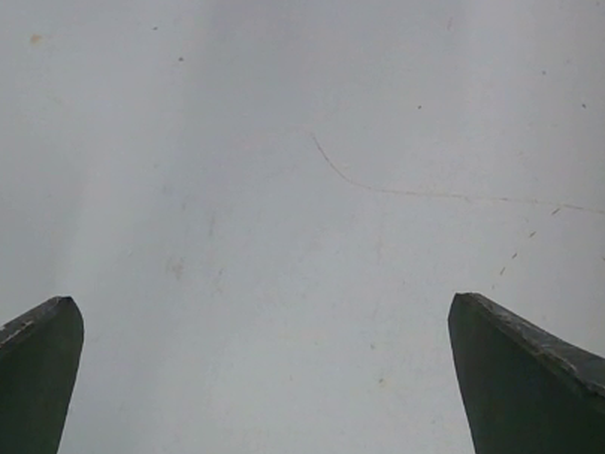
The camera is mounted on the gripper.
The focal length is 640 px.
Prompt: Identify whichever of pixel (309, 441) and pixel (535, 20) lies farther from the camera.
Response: My answer is pixel (535, 20).

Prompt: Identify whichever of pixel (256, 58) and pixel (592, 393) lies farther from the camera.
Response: My answer is pixel (256, 58).

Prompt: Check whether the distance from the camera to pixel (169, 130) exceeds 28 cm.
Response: yes

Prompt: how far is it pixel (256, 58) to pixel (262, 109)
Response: That's roughly 3.4 cm.

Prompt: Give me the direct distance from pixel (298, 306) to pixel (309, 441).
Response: My estimate is 6.7 cm.

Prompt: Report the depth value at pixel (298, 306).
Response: Roughly 33.7 cm.

